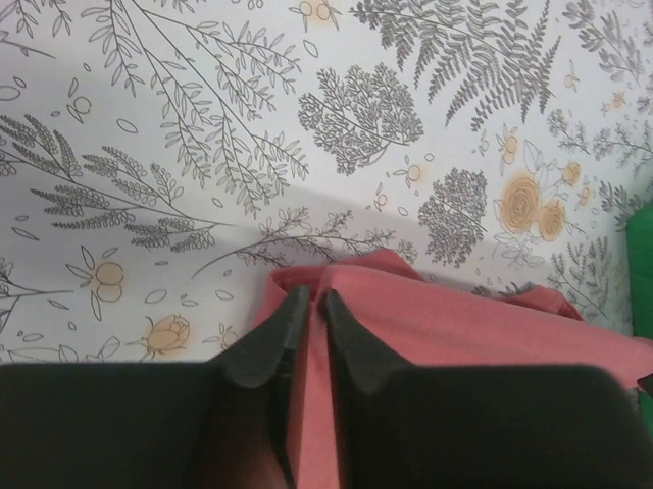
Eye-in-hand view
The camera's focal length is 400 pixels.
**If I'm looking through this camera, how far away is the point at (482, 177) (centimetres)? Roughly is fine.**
25 cm

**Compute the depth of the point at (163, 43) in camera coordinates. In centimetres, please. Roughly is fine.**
16 cm

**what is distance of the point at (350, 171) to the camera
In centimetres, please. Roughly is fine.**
21 cm

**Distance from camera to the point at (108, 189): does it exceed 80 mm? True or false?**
True

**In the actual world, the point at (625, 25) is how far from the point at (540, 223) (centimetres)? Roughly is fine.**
15 cm

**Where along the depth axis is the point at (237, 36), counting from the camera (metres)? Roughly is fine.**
0.17 m

